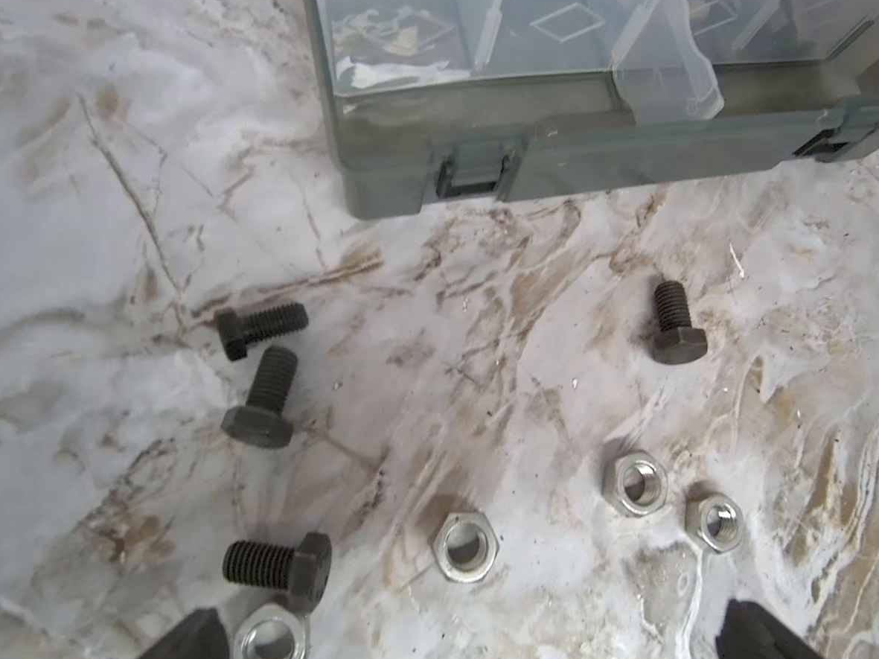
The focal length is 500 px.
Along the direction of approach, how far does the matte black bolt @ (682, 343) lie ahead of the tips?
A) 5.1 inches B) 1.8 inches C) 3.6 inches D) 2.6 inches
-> A
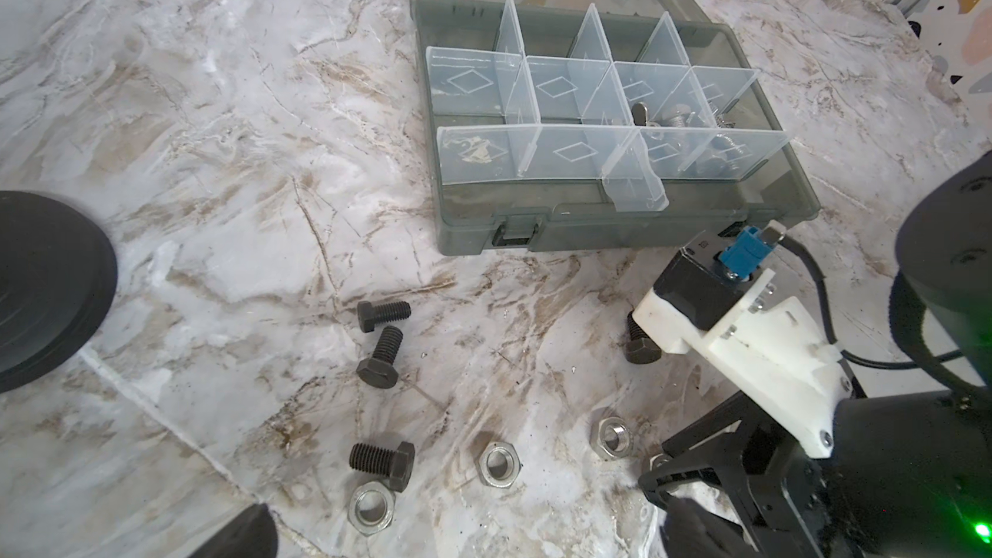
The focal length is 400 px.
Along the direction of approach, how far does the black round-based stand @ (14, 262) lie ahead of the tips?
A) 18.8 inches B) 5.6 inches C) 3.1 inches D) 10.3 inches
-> B
